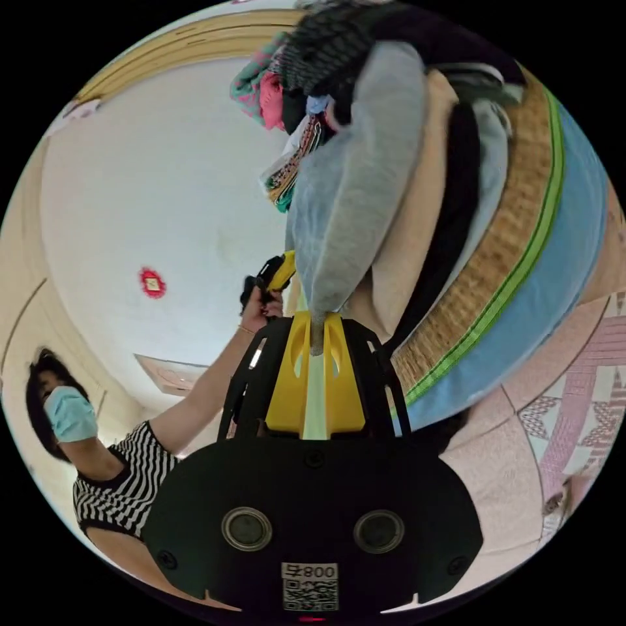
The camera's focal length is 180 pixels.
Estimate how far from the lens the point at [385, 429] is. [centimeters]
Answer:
5.7
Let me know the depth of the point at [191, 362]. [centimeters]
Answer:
185.7
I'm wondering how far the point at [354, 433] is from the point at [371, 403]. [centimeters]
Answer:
1.4
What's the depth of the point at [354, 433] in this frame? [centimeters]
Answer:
5.9
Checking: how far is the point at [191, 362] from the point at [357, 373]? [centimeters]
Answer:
237.3
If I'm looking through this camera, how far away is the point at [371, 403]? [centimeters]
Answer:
6.6
